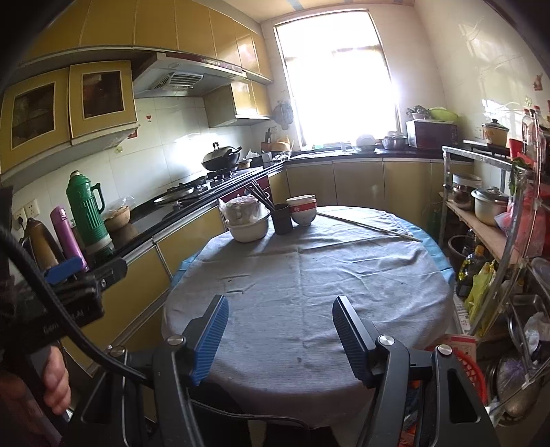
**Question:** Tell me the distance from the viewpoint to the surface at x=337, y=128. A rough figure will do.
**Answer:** Roughly 202 cm from the viewpoint.

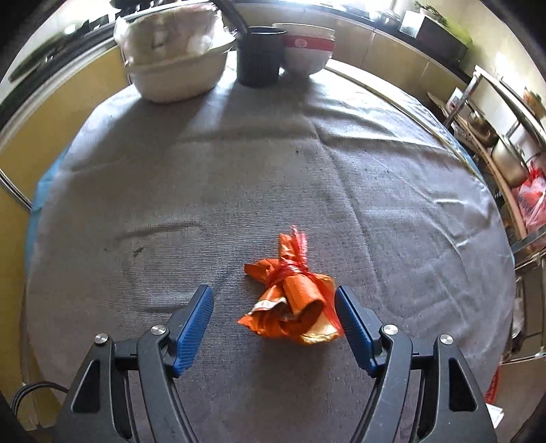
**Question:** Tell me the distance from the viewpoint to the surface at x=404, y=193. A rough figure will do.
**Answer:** Roughly 22 cm from the viewpoint.

